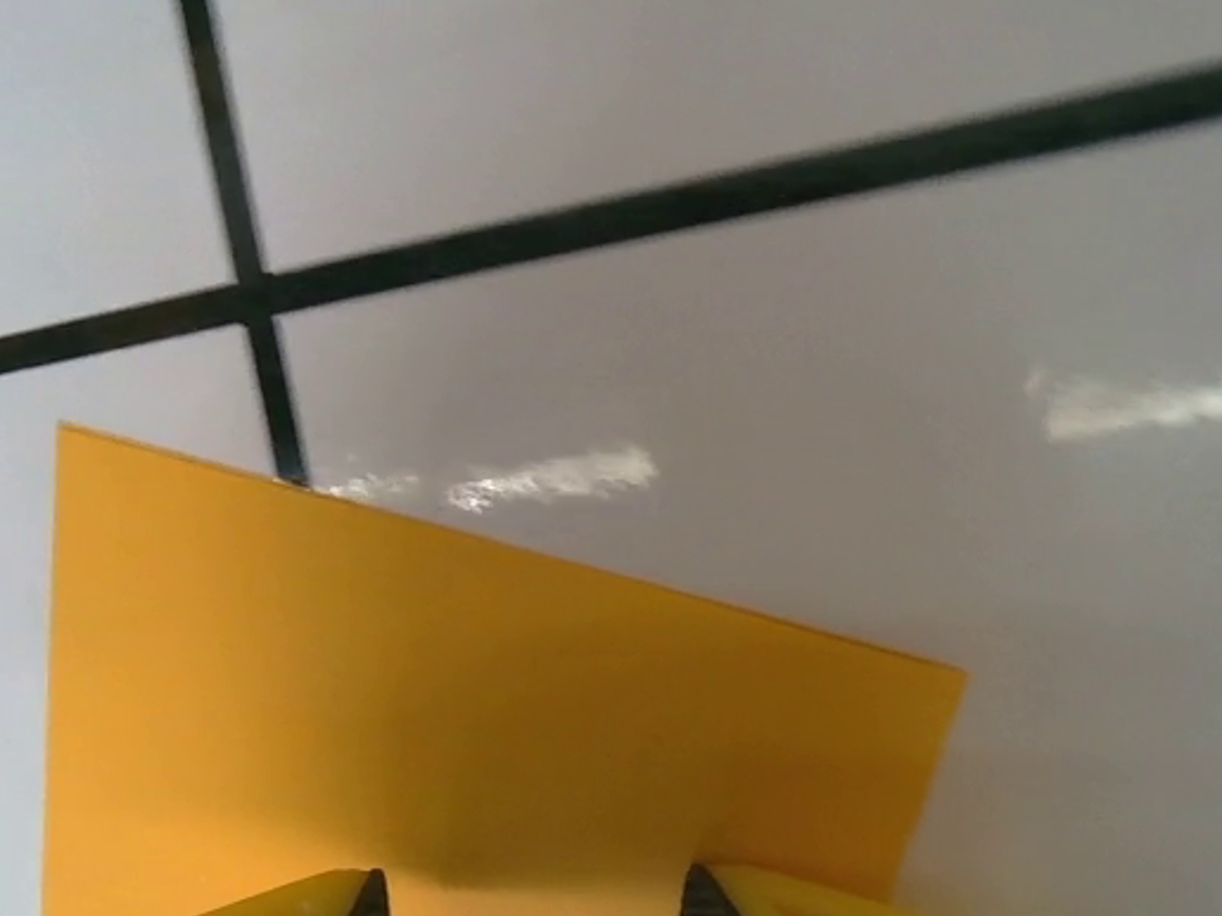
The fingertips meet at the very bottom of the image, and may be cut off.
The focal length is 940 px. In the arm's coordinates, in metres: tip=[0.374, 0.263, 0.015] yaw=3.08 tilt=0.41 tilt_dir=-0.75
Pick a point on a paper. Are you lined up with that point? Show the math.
Paper: at (475, 703)
Spot straight below the gripper: (551, 893)
Gap right in the picture ≈ -0.007 m
Gap up in the picture ≈ 0.021 m
Picture right, in the arm's axes = (cos(yaw), sin(yaw)) = (cos(3.08), sin(3.08)) = (-0.998, 0.062)
Picture up, in the arm's axes = (-sin(yaw), cos(yaw)) = (-0.062, -0.998)
Move = gap right × picture right + gap up × picture up = -0.007 × (-0.998, 0.062) + 0.021 × (-0.062, -0.998) = (0.006, -0.021) m
Target = tip + move = (0.374, 0.263) + (0.006, -0.021) = (0.380, 0.242) m
Distance to move = √(0.006² + (-0.021)²) = 0.022 m
Lined up (within 0.02 m)? 0.022 ≥ 0.02, so no
